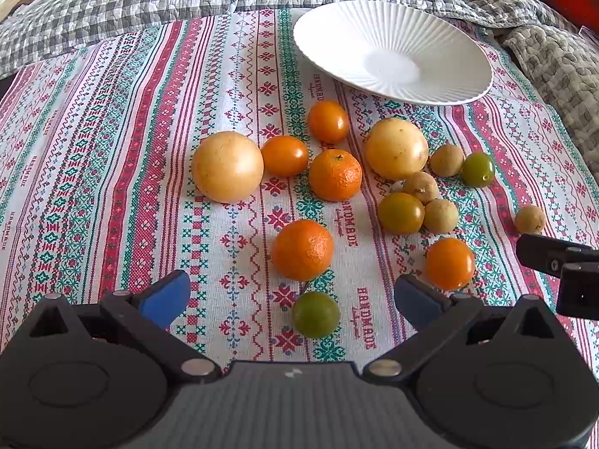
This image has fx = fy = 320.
The way the white ribbed plate at (x=397, y=51) must go, vertically in the frame, to land at the green tomato at (x=314, y=311) is down.
In the photo, the patterned cloth at (x=80, y=197) appears, relative to the green tomato at (x=314, y=311), more to the left.
The translation of the patterned cloth at (x=80, y=197) that puts it where the white ribbed plate at (x=397, y=51) is, in camera coordinates, is 30.4 centimetres right, 17.2 centimetres up and 9.9 centimetres forward.
toward the green tomato at (x=314, y=311), the camera-relative depth direction for the white ribbed plate at (x=397, y=51): closer
